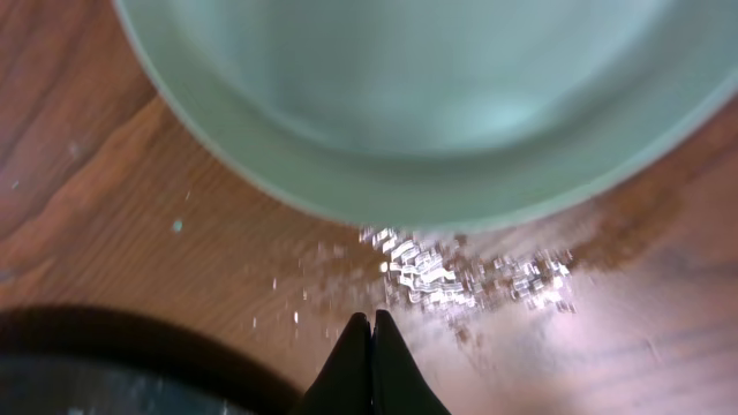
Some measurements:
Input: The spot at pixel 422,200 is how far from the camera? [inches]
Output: Approximately 6.0 inches
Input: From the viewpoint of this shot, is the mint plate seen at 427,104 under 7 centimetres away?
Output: No
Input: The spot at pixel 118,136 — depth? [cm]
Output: Approximately 17.3 centimetres
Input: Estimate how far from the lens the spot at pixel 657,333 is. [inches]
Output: Approximately 6.9 inches
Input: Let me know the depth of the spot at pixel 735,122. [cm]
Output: Approximately 14.0 centimetres
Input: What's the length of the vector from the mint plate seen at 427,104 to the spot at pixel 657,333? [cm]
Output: Approximately 15.6 centimetres
